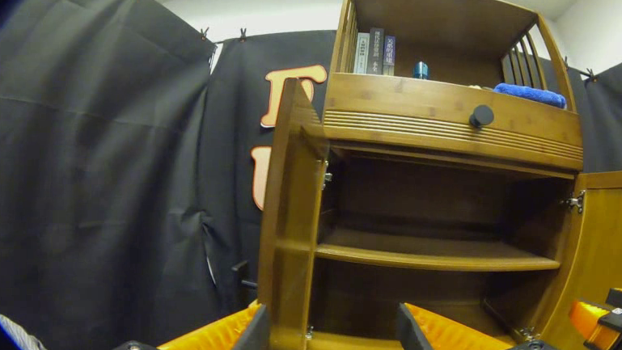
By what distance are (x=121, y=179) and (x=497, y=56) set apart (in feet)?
4.599

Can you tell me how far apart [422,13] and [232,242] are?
4.211 feet

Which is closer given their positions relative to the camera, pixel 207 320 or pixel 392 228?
pixel 392 228

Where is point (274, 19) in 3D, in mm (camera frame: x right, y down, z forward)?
(-226, -977, 1192)

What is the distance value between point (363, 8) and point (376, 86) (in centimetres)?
46.4

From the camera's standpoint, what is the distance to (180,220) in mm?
968

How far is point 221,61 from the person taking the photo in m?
1.173

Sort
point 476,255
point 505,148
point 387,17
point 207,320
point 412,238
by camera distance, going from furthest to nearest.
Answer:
point 207,320 → point 387,17 → point 412,238 → point 476,255 → point 505,148

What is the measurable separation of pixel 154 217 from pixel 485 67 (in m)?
1.392

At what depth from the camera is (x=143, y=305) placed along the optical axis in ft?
2.321

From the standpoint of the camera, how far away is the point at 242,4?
126.0 centimetres

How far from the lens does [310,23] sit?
3.755 feet

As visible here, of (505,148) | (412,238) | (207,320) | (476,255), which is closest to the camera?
(505,148)

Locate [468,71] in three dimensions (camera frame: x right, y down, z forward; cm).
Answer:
(55.7, -43.5, 74.0)

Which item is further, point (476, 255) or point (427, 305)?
point (427, 305)

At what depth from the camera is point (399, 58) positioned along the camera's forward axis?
79.2 cm

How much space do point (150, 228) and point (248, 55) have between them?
1.005 meters

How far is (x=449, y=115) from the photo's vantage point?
0.401 m

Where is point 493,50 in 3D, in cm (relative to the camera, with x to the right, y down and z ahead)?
(63.8, -52.3, 65.6)

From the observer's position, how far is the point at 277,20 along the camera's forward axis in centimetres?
118.7

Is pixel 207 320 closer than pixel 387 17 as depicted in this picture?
No

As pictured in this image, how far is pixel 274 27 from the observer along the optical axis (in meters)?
1.182

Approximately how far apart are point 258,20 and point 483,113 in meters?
1.366
